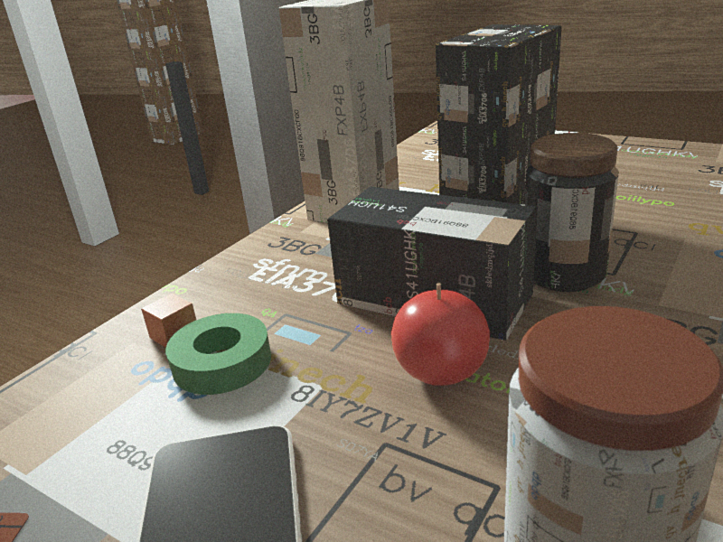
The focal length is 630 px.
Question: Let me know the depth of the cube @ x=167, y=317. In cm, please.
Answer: 44.2 cm

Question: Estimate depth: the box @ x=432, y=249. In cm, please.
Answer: 42.2 cm

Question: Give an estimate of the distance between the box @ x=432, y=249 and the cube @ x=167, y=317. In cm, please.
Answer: 19.0 cm

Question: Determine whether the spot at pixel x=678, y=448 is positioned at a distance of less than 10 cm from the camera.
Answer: No

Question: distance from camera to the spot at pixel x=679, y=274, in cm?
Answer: 48.4 cm

